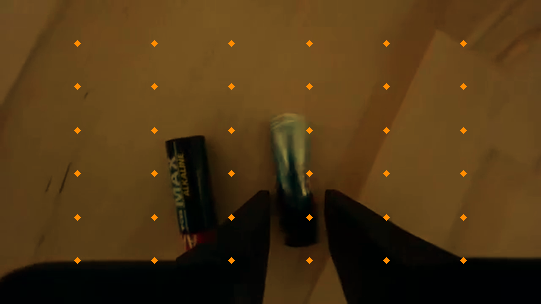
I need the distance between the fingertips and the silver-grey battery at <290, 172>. roughly 14 mm
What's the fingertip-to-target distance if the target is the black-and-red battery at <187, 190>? roughly 42 mm
